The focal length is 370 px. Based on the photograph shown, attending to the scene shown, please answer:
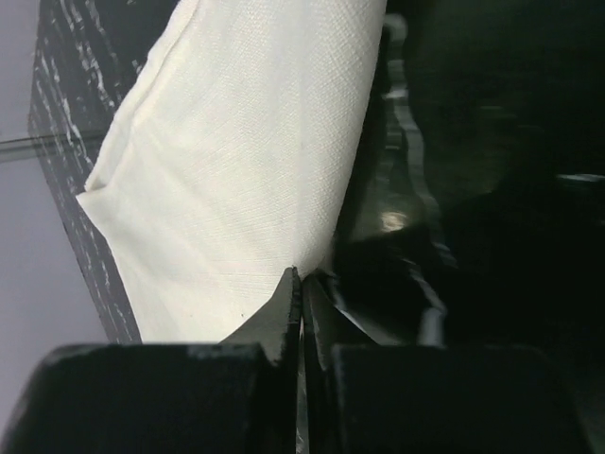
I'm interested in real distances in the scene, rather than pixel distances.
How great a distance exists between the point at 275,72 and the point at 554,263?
4.01 inches

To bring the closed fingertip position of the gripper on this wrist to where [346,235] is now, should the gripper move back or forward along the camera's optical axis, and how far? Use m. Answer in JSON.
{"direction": "back", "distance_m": 0.021}

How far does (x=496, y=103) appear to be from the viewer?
3.16 inches

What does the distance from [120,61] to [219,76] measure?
0.122 meters

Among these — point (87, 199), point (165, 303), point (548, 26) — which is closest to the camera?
point (548, 26)

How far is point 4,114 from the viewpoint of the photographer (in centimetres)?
56.6

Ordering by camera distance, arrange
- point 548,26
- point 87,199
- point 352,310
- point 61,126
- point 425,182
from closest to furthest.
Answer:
point 548,26, point 425,182, point 352,310, point 87,199, point 61,126

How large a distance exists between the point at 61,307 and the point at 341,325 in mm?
809

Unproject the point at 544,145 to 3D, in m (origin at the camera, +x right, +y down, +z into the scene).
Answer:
(0.049, -0.018, 0.076)

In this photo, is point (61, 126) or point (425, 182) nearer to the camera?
point (425, 182)

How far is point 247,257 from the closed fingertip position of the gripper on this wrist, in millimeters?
42

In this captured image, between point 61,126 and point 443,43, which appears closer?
point 443,43

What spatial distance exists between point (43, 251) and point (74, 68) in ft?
1.734

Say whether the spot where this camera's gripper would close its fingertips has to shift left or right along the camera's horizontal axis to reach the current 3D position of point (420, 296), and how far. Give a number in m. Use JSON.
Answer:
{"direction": "right", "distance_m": 0.036}

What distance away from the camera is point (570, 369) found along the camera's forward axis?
0.282 feet

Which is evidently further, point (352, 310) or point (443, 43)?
point (352, 310)

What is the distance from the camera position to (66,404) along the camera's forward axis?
31mm

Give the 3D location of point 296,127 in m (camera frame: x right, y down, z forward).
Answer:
(-0.003, -0.036, 0.128)

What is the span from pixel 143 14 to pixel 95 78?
0.395ft

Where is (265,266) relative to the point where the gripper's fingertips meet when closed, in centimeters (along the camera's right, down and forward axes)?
(-1.7, -0.3, 2.2)

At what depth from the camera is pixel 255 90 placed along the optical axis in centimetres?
13.9

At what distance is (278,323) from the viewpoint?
0.091 metres

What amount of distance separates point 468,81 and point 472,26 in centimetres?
1.1

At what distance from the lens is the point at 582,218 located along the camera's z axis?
2.95 inches

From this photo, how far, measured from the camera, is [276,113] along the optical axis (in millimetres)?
134

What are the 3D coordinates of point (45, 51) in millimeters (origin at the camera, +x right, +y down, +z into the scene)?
(-266, -183, 374)

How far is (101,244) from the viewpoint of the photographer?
468mm
